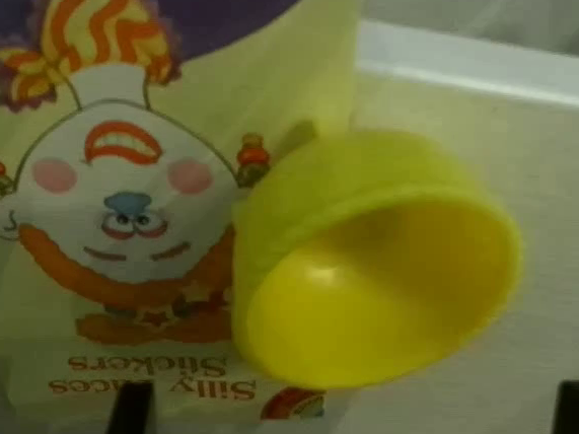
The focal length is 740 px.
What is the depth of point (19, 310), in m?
0.210
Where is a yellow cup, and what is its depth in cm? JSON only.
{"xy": [377, 268], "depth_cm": 17.1}
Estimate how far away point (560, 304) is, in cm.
20.1
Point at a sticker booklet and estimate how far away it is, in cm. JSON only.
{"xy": [114, 191], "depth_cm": 17.2}
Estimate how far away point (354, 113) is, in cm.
15.5
